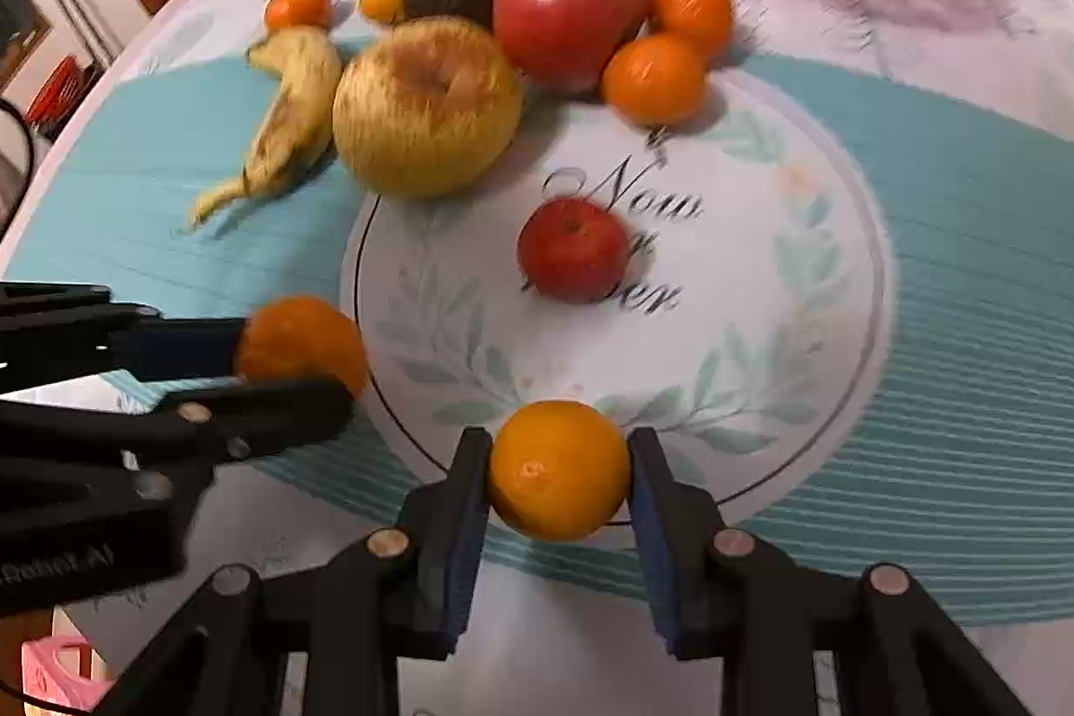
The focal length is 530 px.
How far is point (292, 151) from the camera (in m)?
0.202
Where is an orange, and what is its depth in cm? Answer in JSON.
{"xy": [558, 464], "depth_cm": 9.5}
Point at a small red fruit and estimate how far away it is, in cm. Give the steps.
Location: (572, 246)
Endpoints: (523, 226), (622, 276)
Size in the image = sqrt((622 - 523)**2 + (276 - 226)**2) = 111 px
Physical size ~ 3.4 cm
Distance = focal length * physical size / size in the image = 530 * 3.4 / 111 = 16.2 cm
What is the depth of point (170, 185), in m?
0.241
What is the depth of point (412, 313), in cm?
17.9
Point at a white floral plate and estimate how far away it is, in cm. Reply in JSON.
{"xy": [740, 335], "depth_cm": 15.9}
